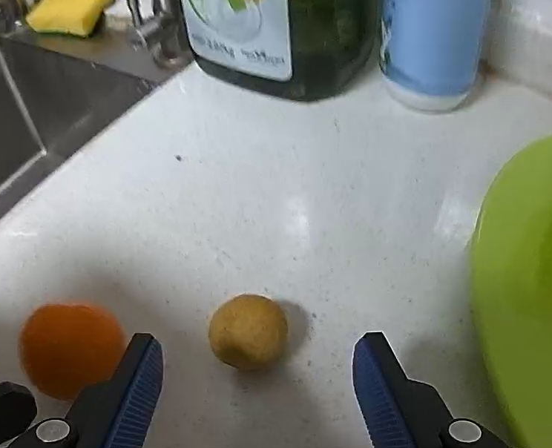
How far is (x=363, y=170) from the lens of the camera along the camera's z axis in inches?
9.10

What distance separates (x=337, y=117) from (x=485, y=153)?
0.088 meters

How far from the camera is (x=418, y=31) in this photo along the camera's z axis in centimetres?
21.6

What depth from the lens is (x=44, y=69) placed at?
42.7cm

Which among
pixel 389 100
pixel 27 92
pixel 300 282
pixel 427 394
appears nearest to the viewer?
pixel 427 394

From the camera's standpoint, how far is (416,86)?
0.242 m

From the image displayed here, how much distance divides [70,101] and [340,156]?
1.094 ft

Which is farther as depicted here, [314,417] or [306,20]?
[306,20]

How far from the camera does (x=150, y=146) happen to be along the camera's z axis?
0.835 ft

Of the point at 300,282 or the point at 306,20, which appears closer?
the point at 300,282

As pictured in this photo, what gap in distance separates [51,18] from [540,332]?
48.2 cm

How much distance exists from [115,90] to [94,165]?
0.150 m

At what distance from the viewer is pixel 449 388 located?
0.157m

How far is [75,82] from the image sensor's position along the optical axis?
40.1 centimetres

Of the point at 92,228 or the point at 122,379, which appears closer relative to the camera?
the point at 122,379

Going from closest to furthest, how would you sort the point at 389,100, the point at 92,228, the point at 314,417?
the point at 314,417 < the point at 92,228 < the point at 389,100

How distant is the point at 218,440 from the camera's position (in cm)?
15.1

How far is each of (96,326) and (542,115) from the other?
280 mm

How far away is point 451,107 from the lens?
0.252 m

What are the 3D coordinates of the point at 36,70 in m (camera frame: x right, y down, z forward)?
(-0.265, -0.172, 0.440)

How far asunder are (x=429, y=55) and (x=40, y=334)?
8.85 inches

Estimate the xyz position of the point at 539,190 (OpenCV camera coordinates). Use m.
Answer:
(0.126, -0.015, 0.193)

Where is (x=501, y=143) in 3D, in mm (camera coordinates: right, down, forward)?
(130, -46, 239)
